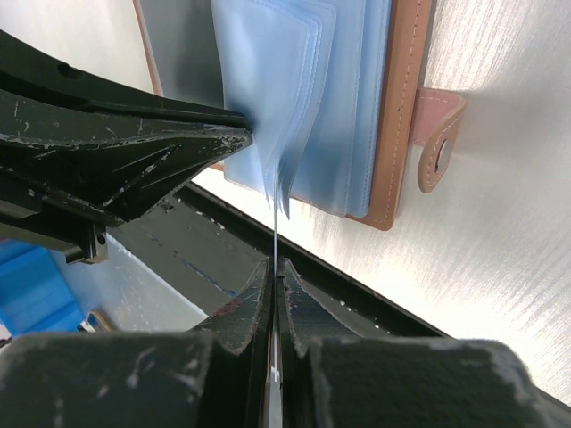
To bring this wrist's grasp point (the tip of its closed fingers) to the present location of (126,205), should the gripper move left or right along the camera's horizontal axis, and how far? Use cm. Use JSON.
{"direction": "left", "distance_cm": 7.8}

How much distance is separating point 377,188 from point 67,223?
0.480 ft

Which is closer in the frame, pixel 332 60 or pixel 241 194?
pixel 332 60

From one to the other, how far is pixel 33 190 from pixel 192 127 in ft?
0.223

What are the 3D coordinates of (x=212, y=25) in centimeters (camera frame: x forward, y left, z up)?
(16.0, 3.4, 8.9)

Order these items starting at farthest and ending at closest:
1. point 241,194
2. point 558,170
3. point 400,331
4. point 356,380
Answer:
point 241,194
point 400,331
point 558,170
point 356,380

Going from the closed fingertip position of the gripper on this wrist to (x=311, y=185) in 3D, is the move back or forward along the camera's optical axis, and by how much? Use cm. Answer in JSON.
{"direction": "forward", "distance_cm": 2.0}

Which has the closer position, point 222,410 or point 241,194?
point 222,410

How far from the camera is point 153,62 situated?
20.1 centimetres

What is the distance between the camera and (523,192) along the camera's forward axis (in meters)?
0.121

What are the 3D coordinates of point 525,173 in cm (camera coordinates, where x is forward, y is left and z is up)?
(11.7, -8.2, 1.5)

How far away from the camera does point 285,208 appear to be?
0.599 ft

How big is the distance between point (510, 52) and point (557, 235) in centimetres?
6.5

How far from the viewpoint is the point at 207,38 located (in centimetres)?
16.6

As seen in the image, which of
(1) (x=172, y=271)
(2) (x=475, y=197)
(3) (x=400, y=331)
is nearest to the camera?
(2) (x=475, y=197)

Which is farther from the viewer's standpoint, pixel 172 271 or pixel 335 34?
pixel 172 271

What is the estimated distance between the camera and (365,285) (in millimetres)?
193

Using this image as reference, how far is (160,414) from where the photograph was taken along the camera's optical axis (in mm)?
29

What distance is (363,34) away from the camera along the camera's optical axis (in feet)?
0.399

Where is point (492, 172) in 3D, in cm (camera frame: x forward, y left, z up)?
(12.4, -7.4, 1.6)

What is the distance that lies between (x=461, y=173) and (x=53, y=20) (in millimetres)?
305

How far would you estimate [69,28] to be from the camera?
9.96 inches

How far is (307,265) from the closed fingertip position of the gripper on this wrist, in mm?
70

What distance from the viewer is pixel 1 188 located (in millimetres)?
123

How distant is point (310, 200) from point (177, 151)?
6.8cm

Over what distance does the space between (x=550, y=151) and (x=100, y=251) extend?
7.51 inches

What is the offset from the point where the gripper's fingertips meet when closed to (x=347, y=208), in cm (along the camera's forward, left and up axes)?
(1.4, -3.3, 2.4)
